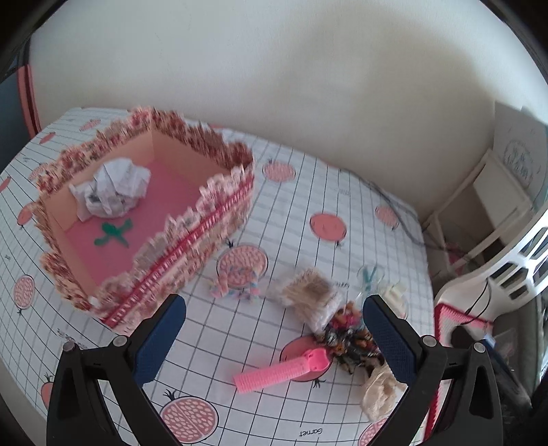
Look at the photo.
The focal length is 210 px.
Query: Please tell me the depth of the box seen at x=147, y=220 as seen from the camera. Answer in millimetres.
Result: Roughly 272 mm.
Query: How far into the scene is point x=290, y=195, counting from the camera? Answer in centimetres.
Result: Roughly 38.0 cm.
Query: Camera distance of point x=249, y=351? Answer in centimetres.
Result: Roughly 22.0 cm.
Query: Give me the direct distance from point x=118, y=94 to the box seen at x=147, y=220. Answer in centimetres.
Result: Roughly 58.3 cm.
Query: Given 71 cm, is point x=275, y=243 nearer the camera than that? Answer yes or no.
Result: Yes.
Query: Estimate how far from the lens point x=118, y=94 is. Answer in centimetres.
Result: Roughly 43.8 cm.
